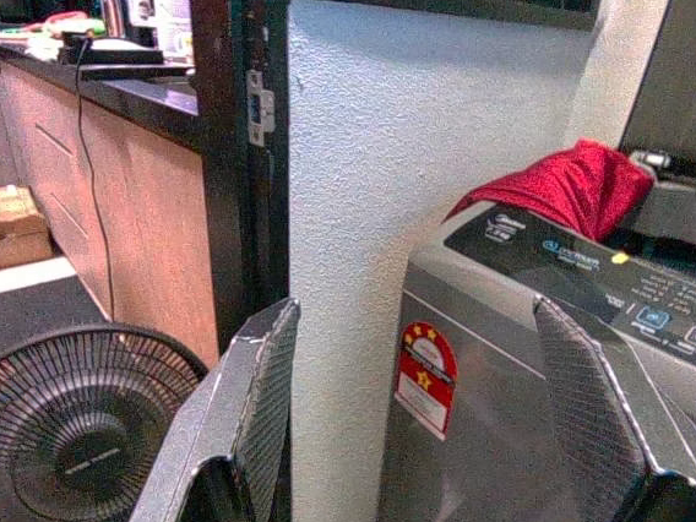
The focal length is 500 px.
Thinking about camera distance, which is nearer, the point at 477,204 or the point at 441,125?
the point at 477,204

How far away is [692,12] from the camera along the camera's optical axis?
1.933 ft

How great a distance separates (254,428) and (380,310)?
1.927ft

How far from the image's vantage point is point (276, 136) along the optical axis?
461 millimetres

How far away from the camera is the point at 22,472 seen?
60.1 centimetres

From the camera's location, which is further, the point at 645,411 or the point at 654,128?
the point at 654,128

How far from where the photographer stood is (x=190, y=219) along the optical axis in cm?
77.2

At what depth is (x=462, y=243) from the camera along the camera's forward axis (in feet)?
1.543

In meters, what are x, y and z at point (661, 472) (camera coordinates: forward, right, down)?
(0.066, 0.041, 0.028)

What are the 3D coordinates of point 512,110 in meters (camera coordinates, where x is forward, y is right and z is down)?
(0.697, 0.232, -0.211)

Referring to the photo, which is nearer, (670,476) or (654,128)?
(670,476)

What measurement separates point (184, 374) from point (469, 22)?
1.865 feet

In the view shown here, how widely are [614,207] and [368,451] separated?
0.488m

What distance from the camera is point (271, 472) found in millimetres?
84

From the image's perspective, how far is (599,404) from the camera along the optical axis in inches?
3.16

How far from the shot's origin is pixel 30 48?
118.1 cm

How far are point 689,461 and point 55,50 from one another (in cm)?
132.5
